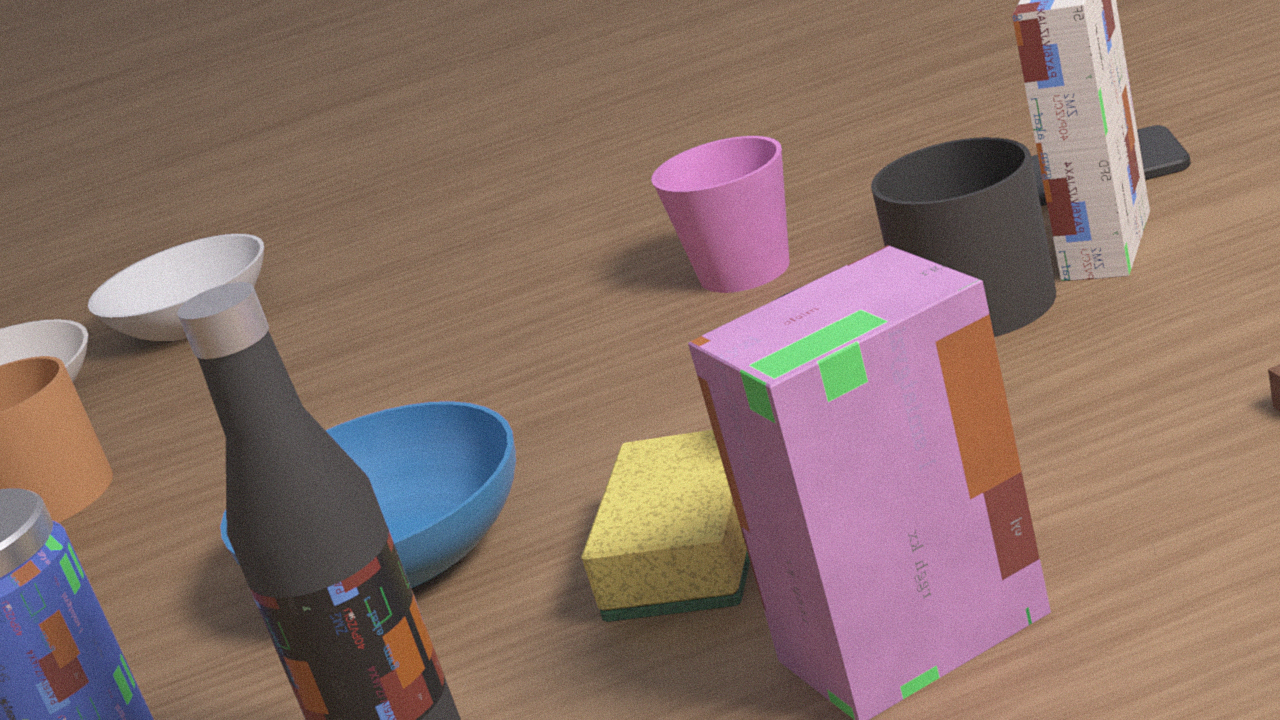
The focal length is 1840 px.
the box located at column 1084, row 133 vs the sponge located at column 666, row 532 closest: The sponge
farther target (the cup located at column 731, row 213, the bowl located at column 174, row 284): The bowl
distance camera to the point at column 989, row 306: 100.1 cm
